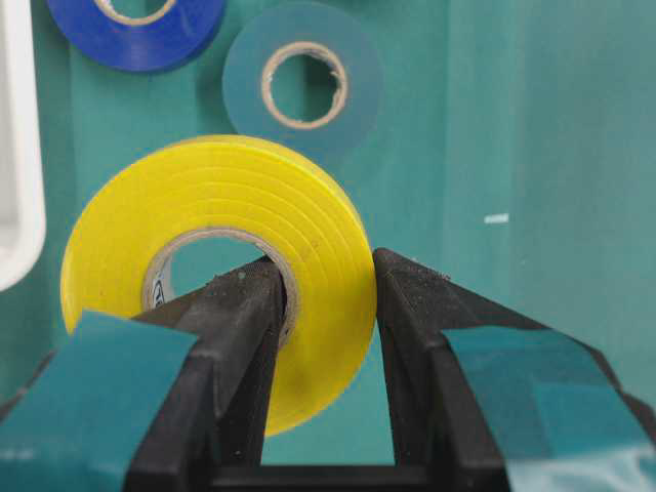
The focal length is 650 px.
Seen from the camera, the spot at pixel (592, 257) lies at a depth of 31.8cm.
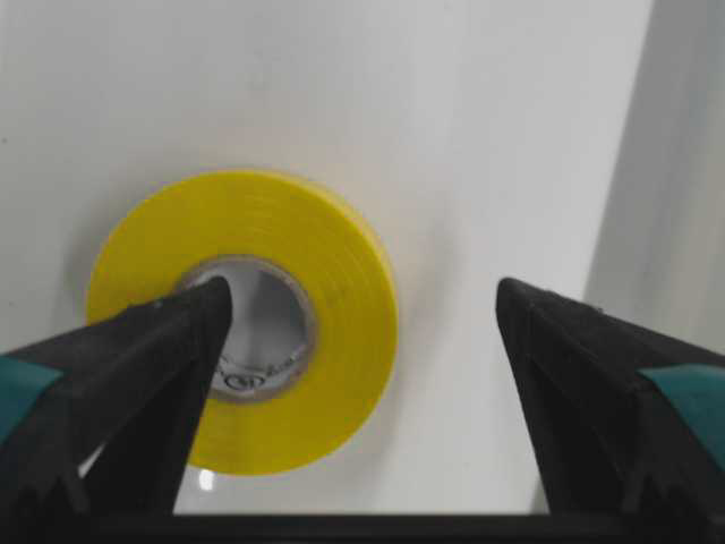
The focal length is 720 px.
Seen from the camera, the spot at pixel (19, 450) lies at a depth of 7.2cm.
